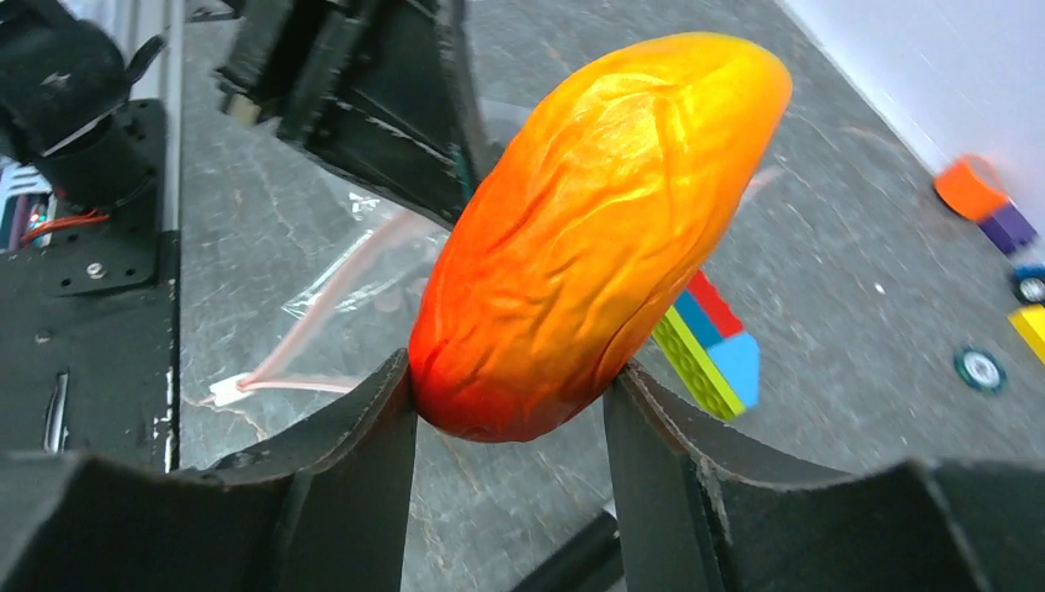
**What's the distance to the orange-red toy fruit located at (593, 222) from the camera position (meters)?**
0.102 meters

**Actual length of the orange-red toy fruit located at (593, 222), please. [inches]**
4.1 inches

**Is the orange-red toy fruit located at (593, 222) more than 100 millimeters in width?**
No

